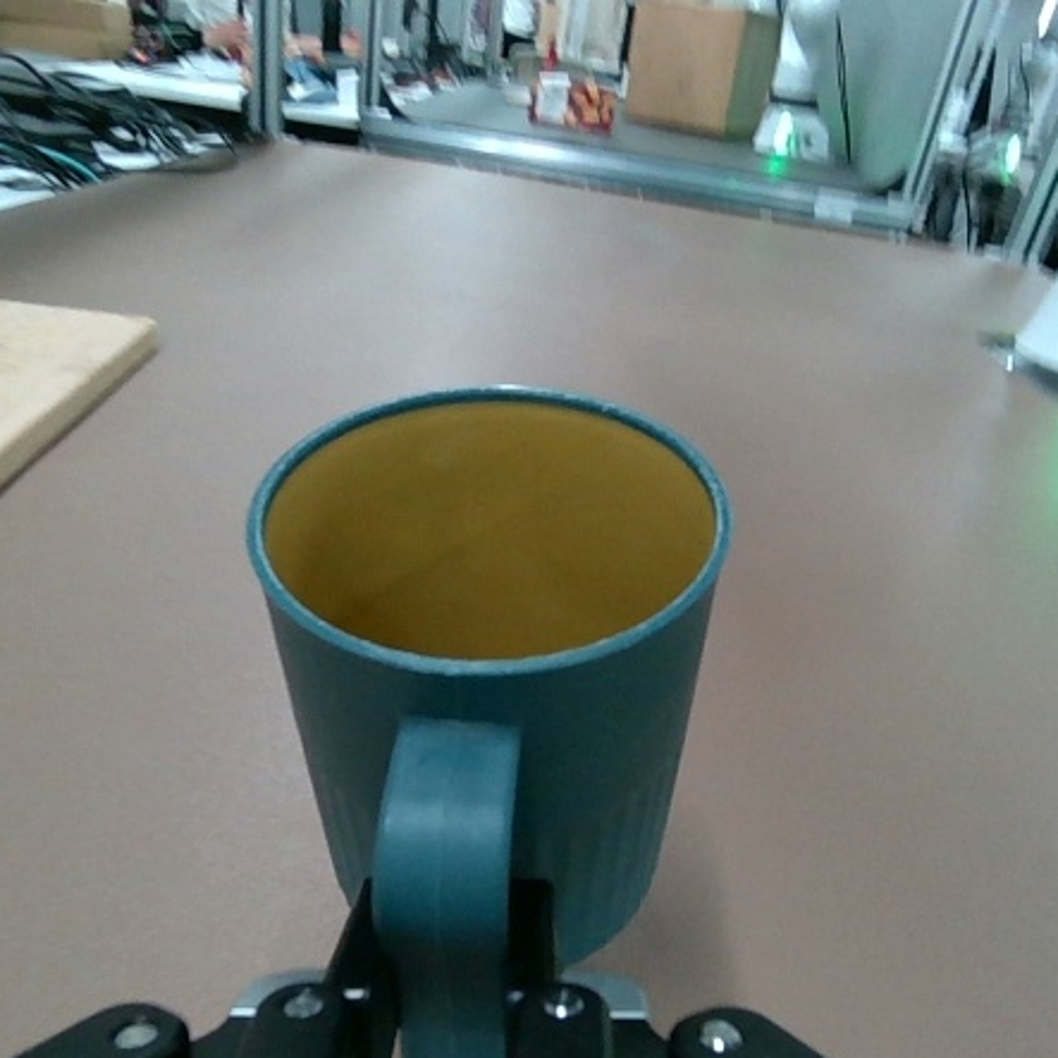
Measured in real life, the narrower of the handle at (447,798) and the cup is the handle.
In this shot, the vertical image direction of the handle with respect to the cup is down.
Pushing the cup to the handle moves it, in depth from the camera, closer
